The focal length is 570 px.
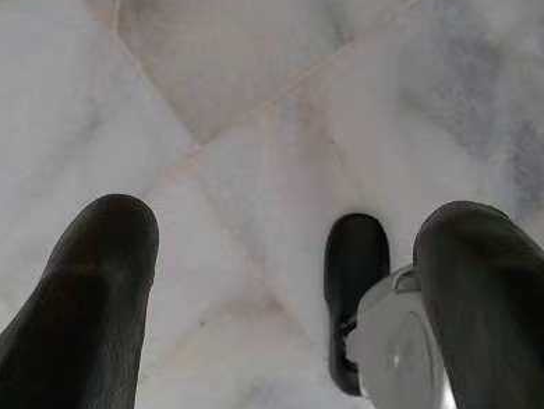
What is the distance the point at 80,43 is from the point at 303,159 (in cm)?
29.3

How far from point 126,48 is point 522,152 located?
1.515 ft

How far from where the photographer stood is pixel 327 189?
64.2 cm

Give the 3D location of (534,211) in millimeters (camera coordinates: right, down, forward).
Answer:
(288, 8, 635)

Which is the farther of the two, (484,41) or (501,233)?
(484,41)

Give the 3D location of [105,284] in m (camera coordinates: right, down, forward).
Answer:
(-0.022, 0.010, 0.073)

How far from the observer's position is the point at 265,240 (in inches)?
25.28

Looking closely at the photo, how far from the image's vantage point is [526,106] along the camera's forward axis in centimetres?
63.8

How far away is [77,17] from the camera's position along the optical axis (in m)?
0.655

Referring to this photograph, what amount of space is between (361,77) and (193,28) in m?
0.200

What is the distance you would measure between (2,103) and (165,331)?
1.082 feet

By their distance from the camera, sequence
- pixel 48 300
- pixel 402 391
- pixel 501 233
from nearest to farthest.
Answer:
pixel 48 300, pixel 501 233, pixel 402 391

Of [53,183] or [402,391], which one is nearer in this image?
[402,391]

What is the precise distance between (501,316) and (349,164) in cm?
57.3

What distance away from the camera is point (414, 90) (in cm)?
64.2

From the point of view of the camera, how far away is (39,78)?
656 mm

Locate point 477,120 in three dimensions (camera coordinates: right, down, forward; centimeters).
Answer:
(22.7, -9.2, 63.9)

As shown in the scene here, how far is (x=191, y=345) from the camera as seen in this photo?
642 mm

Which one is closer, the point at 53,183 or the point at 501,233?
the point at 501,233

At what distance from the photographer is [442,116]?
64.1 centimetres

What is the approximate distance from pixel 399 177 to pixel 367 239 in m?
0.080

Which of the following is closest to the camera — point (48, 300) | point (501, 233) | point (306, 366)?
point (48, 300)

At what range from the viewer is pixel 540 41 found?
63.9 centimetres
